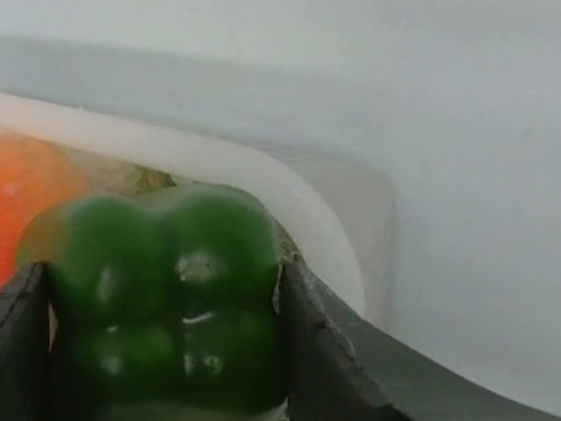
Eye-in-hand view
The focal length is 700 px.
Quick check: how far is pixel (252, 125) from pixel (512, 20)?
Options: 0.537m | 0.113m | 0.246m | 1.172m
0.113m
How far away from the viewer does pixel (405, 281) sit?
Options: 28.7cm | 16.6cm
28.7cm
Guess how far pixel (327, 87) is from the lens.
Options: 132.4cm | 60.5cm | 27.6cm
27.6cm
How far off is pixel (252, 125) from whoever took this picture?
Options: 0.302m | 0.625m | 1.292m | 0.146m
0.302m
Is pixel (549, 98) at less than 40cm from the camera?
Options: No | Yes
Yes
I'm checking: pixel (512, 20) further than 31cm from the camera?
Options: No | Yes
No
